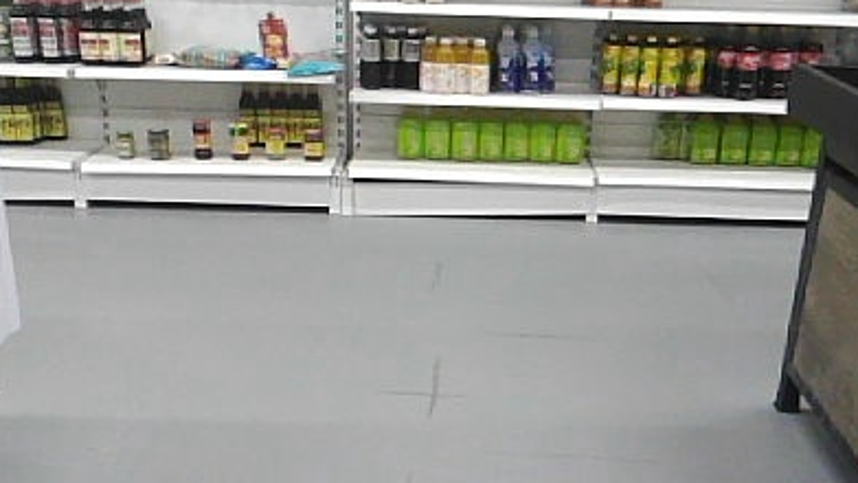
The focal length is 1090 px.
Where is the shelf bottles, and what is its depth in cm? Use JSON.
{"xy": [468, 64], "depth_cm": 386.7}
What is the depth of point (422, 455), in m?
2.25
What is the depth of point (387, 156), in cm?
414.2
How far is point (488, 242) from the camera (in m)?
3.71
